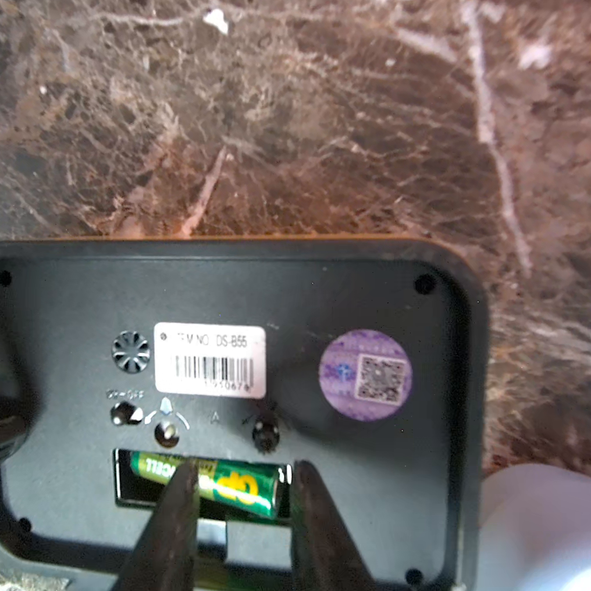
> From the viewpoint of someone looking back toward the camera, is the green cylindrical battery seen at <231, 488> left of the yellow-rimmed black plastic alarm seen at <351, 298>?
no
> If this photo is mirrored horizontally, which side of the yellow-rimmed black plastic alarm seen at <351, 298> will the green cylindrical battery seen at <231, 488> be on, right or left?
right
